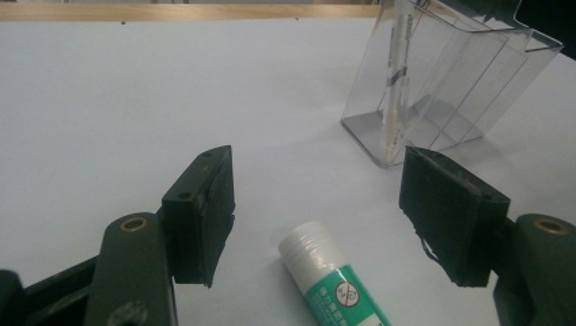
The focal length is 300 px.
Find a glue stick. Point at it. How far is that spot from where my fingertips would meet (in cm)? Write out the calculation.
Where the fingertips would meet: at (314, 168), depth ≈ 11.2 cm
Glue stick: at (343, 306), depth ≈ 11.9 cm
Forward = object depth - fingertip depth = 11.9 - 11.2 = 0.7 cm
Right of the fingertips ≈ 1.2 cm
Down from the fingertips ≈ 5.6 cm
Straight-line distance = √(forward² + right² + down²) = √(0.7² + 1.2² + 5.6²) = 5.8 cm
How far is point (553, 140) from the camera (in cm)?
28.2
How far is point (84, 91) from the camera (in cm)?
21.8
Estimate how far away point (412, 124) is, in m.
0.186
